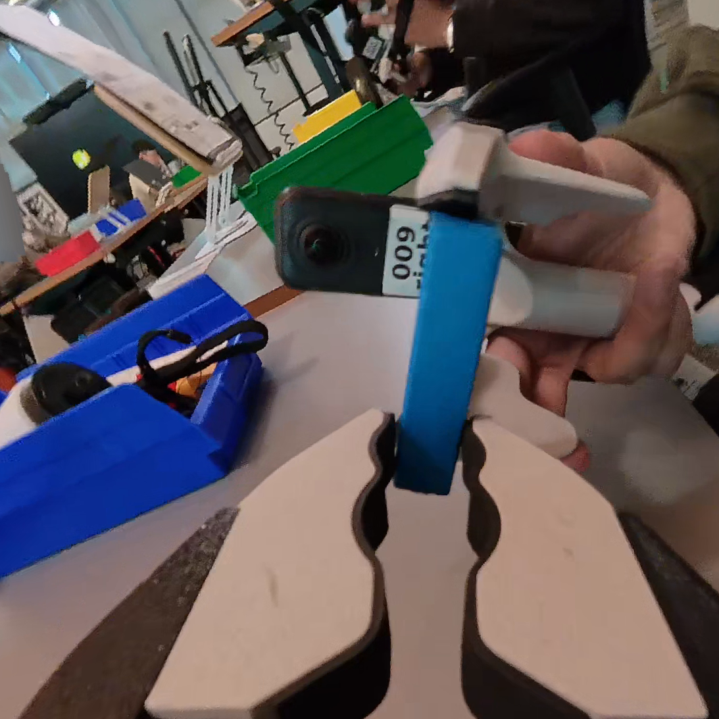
Q1. How far off is point x=148, y=714 from whoever took this picture? Reply in plain English.
A1. Close to 59 mm.

Q2. Say the depth of point x=214, y=289. Reply in plain English.
A2. About 561 mm.

Q3. Estimate depth: point x=543, y=395. Reply in plain English.
A3. About 208 mm from the camera.

Q4. For this image, determine the depth of point x=693, y=711. Reply in plain English.
A4. 51 mm.

Q5. Not the pixel distance, the real one: how far is point x=572, y=64 from point x=574, y=504? Reply in plain English.
A5. That's roughly 1094 mm.

